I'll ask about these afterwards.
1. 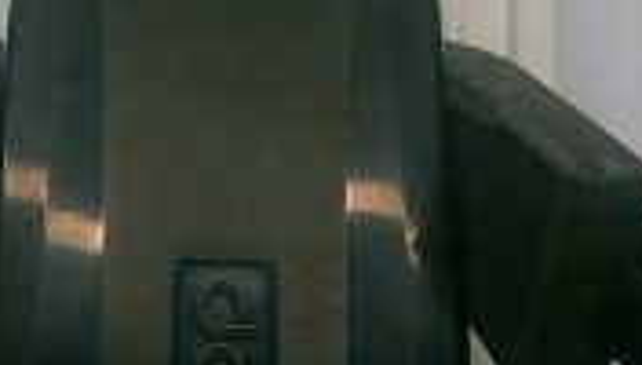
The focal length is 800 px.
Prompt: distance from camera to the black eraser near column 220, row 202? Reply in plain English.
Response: Roughly 7.9 cm from the viewpoint.

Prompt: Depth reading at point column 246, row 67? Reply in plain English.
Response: Its depth is about 8.3 cm.

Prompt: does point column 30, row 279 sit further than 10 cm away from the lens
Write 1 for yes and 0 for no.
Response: 0

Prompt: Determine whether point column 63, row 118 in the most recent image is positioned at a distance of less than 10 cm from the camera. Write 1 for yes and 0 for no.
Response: 1

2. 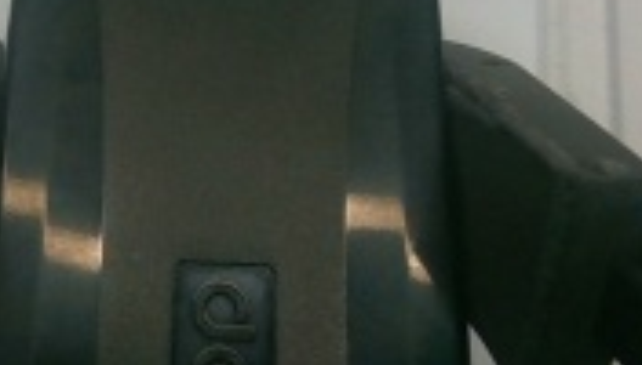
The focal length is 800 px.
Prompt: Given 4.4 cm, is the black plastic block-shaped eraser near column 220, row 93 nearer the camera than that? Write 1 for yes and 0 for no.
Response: 0

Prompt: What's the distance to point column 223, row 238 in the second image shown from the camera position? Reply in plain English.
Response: Depth: 7.8 cm.

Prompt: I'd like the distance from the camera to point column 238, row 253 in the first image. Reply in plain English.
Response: Approximately 7.8 cm.

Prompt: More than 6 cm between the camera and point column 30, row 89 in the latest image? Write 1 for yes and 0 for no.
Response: 1

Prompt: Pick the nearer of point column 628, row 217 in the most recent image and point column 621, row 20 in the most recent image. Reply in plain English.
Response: It's point column 628, row 217 in the most recent image.

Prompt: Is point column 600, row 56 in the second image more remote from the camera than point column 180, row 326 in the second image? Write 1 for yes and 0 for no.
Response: 1

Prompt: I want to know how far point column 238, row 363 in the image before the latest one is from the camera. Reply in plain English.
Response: Depth: 7.5 cm.

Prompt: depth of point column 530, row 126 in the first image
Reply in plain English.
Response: Depth: 8.0 cm.

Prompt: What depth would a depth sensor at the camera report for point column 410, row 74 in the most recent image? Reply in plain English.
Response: Roughly 8.8 cm.

